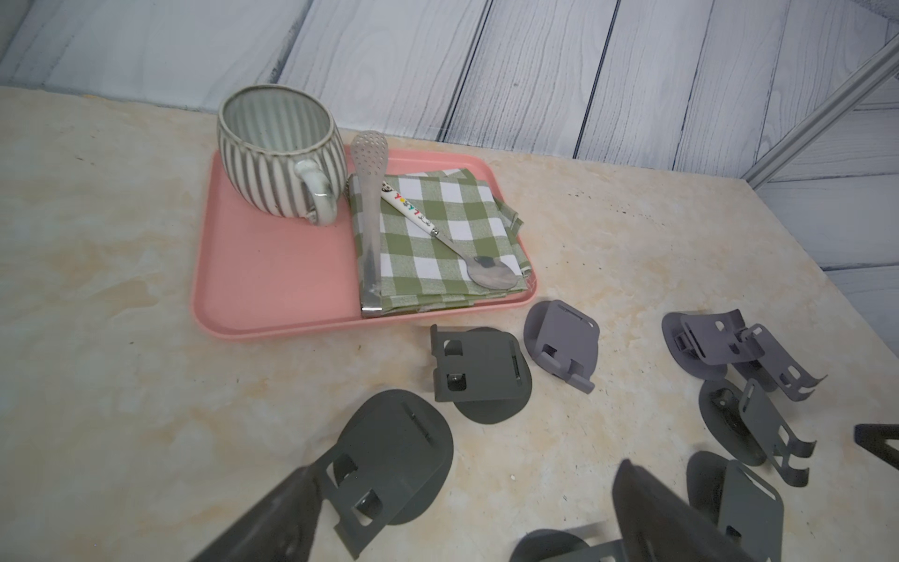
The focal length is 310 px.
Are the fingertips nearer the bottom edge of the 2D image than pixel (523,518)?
no
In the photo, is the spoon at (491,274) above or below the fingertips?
above
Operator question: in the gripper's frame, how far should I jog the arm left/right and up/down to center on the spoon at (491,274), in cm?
3.2 centimeters right, 3.5 centimeters down
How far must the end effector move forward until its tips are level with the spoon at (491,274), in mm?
about 230 millimeters
